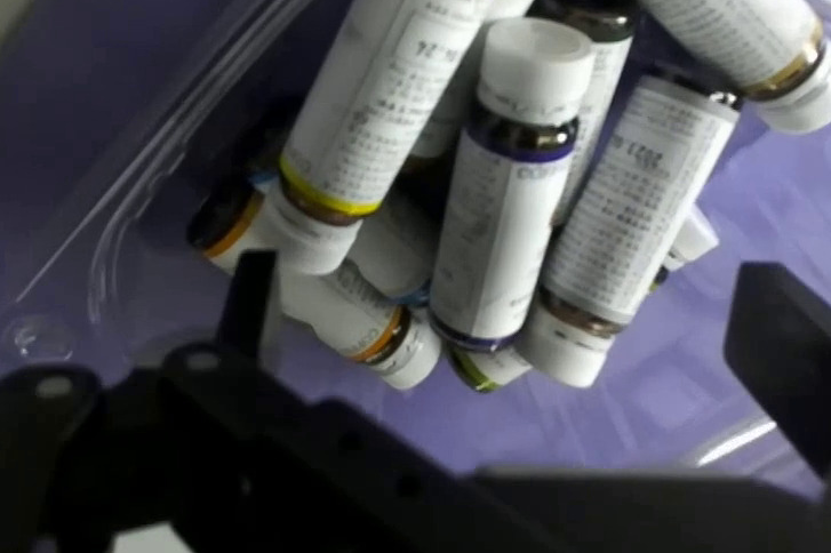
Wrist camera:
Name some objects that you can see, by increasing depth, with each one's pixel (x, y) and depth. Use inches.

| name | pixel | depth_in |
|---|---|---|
| small brown glass bottle | [514, 149] | 6.8 |
| small brown glass bottle | [660, 154] | 7.5 |
| small brown glass bottle | [696, 237] | 8.4 |
| small brown glass bottle | [343, 310] | 8.8 |
| small brown glass bottle | [485, 373] | 9.3 |

